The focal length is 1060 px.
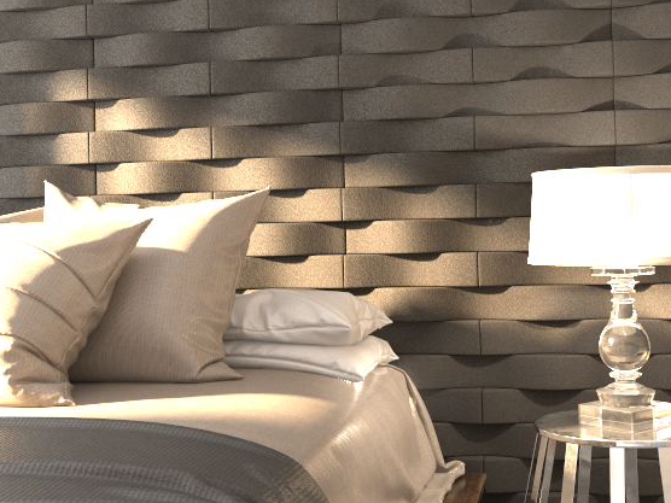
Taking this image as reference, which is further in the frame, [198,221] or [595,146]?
[595,146]

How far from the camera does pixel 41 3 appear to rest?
11.0ft

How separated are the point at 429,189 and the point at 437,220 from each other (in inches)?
3.7

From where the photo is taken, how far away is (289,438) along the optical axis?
2.06 m

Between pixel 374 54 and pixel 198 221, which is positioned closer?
pixel 198 221

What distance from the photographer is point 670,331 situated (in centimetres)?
299

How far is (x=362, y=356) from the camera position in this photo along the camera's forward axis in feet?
9.07

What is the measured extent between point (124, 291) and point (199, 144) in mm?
816

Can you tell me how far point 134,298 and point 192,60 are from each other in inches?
39.7

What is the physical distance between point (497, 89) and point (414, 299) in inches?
26.0

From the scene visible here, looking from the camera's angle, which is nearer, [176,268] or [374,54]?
[176,268]

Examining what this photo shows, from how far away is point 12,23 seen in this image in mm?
3397

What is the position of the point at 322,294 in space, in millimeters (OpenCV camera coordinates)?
(-33, 116, 2868)

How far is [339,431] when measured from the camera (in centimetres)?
223

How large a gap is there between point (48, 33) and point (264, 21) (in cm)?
71

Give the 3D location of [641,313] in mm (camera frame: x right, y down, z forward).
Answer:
(873, 175, 3012)

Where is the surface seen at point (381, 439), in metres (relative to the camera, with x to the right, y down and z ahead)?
(0.11, 0.43, 2.43)

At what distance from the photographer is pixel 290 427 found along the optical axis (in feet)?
7.00

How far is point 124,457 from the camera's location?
1701 millimetres

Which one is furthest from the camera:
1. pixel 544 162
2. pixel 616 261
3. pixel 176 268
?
pixel 544 162

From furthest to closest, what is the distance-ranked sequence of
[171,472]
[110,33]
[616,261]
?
[110,33] → [616,261] → [171,472]

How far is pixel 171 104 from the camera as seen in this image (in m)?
3.27

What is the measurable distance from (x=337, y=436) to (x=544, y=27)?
4.72 ft
